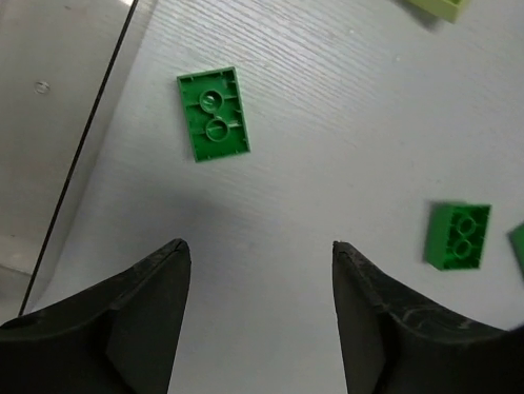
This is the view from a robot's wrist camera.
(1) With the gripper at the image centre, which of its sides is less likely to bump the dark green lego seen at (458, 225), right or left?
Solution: left
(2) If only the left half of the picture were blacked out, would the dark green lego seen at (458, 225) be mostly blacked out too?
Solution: no
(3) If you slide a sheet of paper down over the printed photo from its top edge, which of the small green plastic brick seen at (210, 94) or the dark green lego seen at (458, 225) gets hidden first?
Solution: the small green plastic brick
